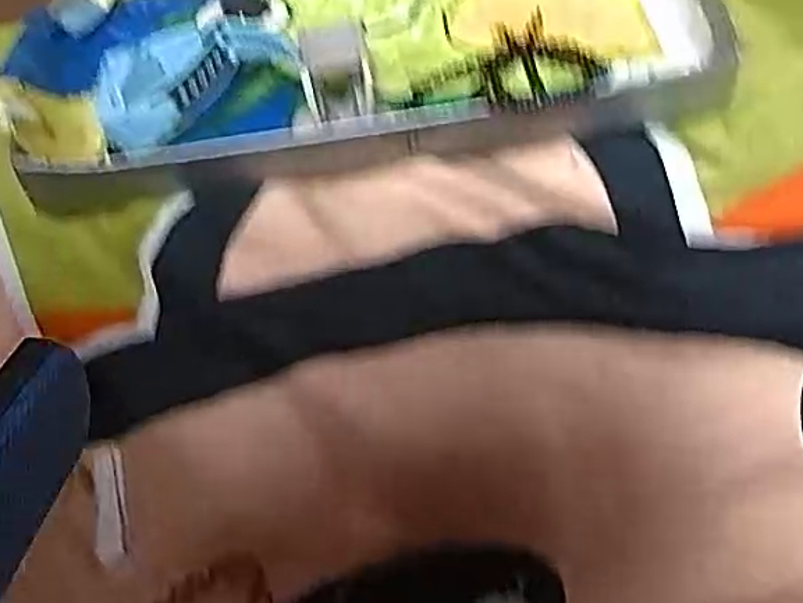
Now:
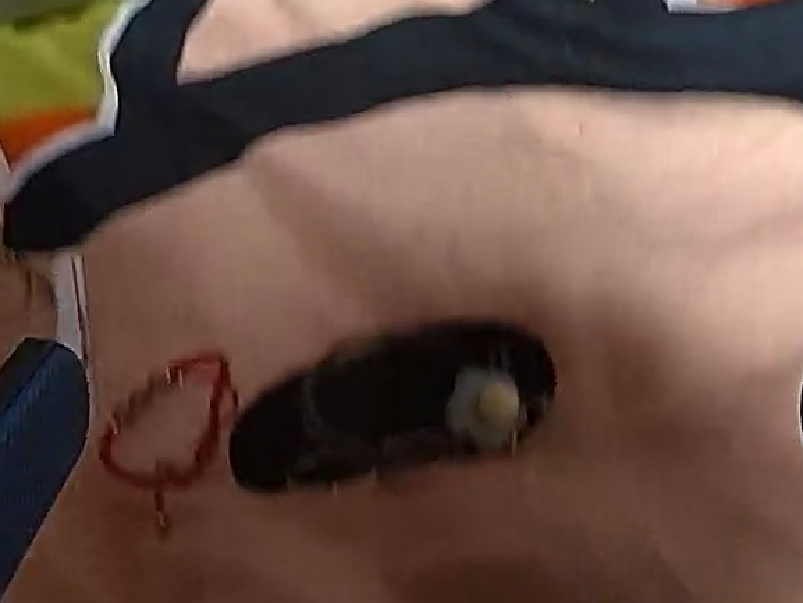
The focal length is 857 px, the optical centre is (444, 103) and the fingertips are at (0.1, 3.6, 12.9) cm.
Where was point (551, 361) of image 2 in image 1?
[563, 588]
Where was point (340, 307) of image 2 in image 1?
[371, 525]
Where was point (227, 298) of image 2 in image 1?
[262, 508]
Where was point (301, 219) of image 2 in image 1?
[334, 439]
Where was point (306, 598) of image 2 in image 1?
out of view
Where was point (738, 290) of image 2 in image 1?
[738, 529]
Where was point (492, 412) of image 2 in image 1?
out of view
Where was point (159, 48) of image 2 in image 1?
[199, 262]
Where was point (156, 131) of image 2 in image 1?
[197, 350]
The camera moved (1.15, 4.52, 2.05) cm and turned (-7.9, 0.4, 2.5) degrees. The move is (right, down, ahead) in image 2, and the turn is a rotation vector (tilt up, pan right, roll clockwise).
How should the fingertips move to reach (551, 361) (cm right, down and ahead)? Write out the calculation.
In image 1: (563, 588)
Lens distortion: too large to triangulate
Depth ≈ 25.3 cm
Right of the camera ≈ 3.3 cm
Down from the camera ≈ 7.9 cm
Offset = (right, down, depth) - fingertips = (3.3, 7.9, 25.3) - (0.1, 3.6, 12.9) = (3.2, 4.3, 12.4) cm
Is that point where the fingertips would close? no
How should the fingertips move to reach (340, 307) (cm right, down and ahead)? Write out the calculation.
In image 1: (371, 525)
Lens distortion: too large to triangulate
Depth ≈ 28.2 cm
Right of the camera ≈ -3.5 cm
Down from the camera ≈ 6.9 cm
Offset = (right, down, depth) - fingertips = (-3.5, 6.9, 28.2) - (0.1, 3.6, 12.9) = (-3.6, 3.3, 15.3) cm
Is that point where the fingertips would close? no
